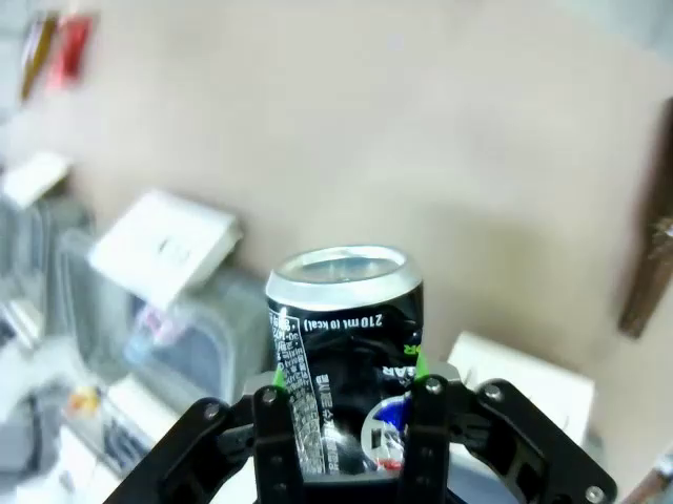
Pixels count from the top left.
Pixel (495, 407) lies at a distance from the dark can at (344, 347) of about 4.8 cm.
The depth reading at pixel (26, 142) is 54.5 cm.
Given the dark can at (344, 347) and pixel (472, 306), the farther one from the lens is pixel (472, 306).
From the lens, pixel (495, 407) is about 9.8 cm away.
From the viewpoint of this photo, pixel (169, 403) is 45.9 cm away.
